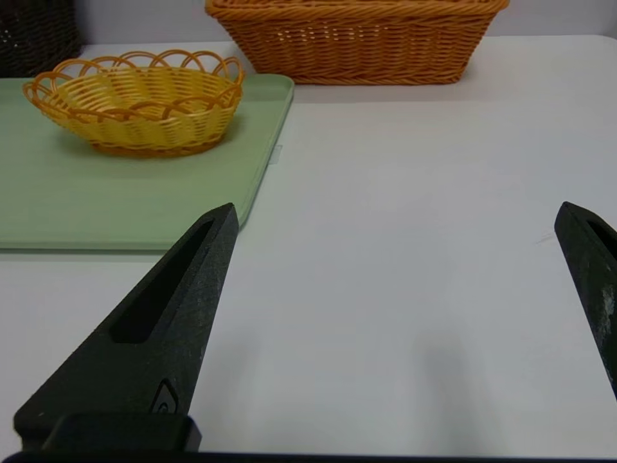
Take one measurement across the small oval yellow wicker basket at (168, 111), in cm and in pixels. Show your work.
Real size ≈ 15.6 cm
Edges: (32, 103), (238, 103)
Size in pixels = 238 - 32 = 206 px
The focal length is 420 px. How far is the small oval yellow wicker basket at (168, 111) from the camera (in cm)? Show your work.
Depth = focal length · real size / size in pixels = 420 · 15.6 / 206 = 31.8 cm
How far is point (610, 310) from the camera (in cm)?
9.0
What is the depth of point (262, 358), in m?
0.209
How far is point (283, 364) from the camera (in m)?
0.207
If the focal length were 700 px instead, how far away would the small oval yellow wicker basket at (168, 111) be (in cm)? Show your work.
Depth = focal length · real size / size in pixels = 700 · 15.6 / 206 = 53.0 cm
